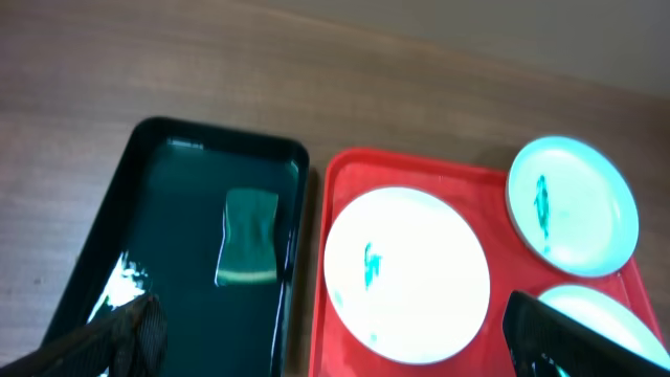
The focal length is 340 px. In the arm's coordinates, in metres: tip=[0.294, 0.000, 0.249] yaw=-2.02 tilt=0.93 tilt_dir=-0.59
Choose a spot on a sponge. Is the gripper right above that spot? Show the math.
Sponge: pixel (249, 236)
Going straight down, the gripper lands at: (284, 341)
Offset right in the picture ≈ -0.042 m
Offset up in the picture ≈ 0.093 m
Picture right, in the arm's axes = (cos(yaw), sin(yaw)) = (cos(-2.02), sin(-2.02)) = (-0.434, -0.901)
Picture up, in the arm's axes = (-sin(yaw), cos(yaw)) = (0.901, -0.434)
Move = offset right * picture right + offset up * picture up = -0.042 * (-0.434, -0.901) + 0.093 * (0.901, -0.434) = (0.102, -0.003) m
Target = tip + move = (0.294, 0.000) + (0.102, -0.003) = (0.396, -0.003) m
Distance to move = sqrt(0.102^2 + (-0.003)^2) = 0.102 m
Lined up (within 0.02 m)? 0.102 >= 0.02, so no
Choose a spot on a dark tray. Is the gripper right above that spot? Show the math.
Dark tray: pixel (168, 230)
Going straight down, the gripper lands at: (284, 341)
Offset right in the picture ≈ -0.125 m
Offset up in the picture ≈ 0.101 m
Picture right, in the arm's axes = (cos(yaw), sin(yaw)) = (cos(-2.02), sin(-2.02)) = (-0.434, -0.901)
Picture up, in the arm's axes = (-sin(yaw), cos(yaw)) = (0.901, -0.434)
Move = offset right * picture right + offset up * picture up = -0.125 * (-0.434, -0.901) + 0.101 * (0.901, -0.434) = (0.145, 0.069) m
Target = tip + move = (0.294, 0.000) + (0.145, 0.069) = (0.439, 0.069) m
Distance to move = sqrt(0.145^2 + 0.069^2) = 0.161 m
Lined up (within 0.02 m)? 0.161 >= 0.02, so no
